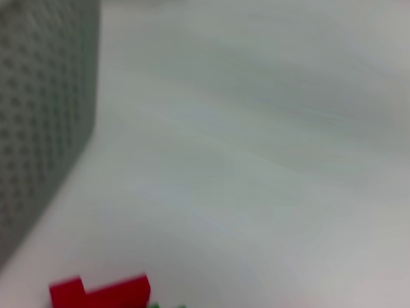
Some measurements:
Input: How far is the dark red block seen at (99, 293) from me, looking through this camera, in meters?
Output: approximately 0.255 m
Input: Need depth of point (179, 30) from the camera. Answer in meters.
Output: approximately 0.446 m
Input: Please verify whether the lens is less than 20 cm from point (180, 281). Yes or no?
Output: no
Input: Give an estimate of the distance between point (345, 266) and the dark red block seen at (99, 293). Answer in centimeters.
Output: approximately 14.1 cm
